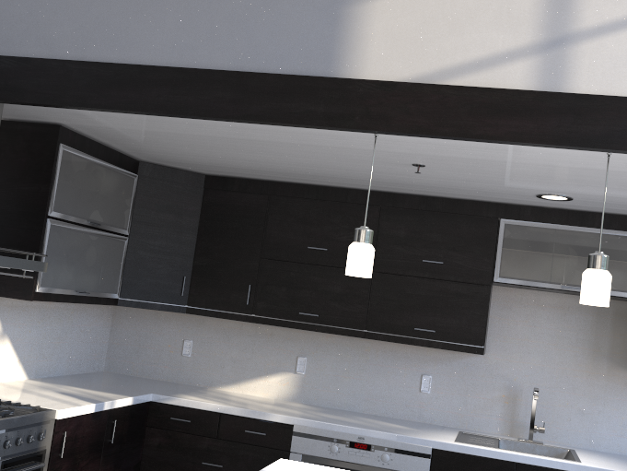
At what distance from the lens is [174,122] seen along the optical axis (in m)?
3.79

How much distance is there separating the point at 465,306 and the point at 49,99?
2676mm

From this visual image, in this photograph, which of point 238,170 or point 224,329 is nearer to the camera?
point 238,170

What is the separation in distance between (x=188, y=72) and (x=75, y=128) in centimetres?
133

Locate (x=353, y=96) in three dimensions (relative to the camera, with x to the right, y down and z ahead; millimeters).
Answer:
(149, -522, 3054)

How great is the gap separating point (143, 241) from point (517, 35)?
2915mm

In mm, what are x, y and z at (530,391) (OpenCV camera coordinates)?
(1343, 961, 5033)

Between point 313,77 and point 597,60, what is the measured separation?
3.40 feet

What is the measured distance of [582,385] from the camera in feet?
16.3

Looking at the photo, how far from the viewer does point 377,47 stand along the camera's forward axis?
10.1 ft

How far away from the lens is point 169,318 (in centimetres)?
564

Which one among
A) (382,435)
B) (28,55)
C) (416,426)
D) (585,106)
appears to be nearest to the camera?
(585,106)

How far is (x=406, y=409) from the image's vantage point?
5195 mm

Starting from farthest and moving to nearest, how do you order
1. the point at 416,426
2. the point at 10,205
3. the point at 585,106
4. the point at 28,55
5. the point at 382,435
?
the point at 416,426 → the point at 382,435 → the point at 10,205 → the point at 28,55 → the point at 585,106

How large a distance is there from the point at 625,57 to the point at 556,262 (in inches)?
81.5

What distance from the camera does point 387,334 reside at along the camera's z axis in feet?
16.2

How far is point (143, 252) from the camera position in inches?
201

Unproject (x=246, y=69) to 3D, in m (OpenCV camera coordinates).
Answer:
(-0.26, -0.65, 3.20)

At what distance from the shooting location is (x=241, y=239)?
5226 millimetres

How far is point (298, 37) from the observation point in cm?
316

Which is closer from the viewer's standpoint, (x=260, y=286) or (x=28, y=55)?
(x=28, y=55)

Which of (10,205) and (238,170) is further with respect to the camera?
(238,170)

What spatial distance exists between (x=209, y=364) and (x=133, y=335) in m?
0.60
